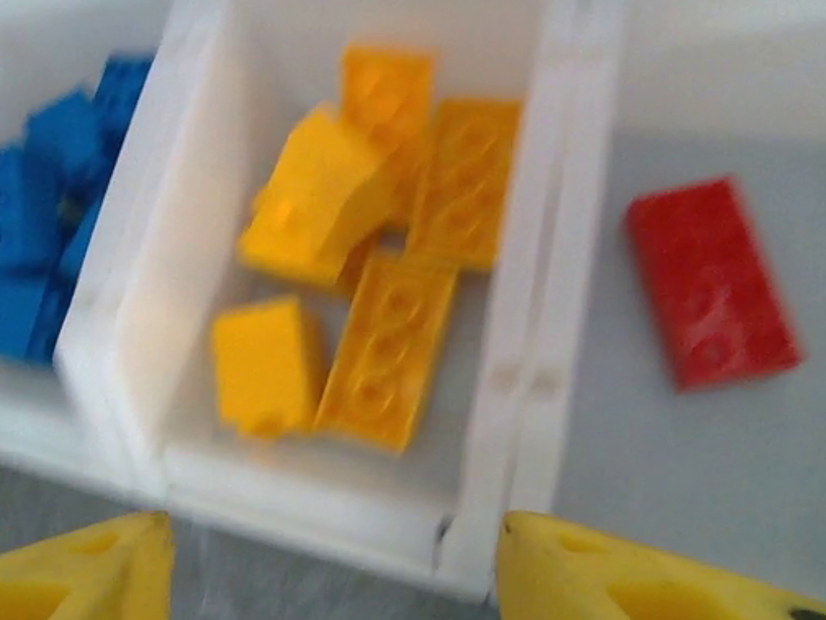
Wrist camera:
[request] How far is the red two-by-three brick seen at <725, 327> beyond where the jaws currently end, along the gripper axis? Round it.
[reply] About 10 cm.
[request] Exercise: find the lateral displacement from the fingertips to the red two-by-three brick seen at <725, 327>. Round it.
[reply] Right by 12 cm.
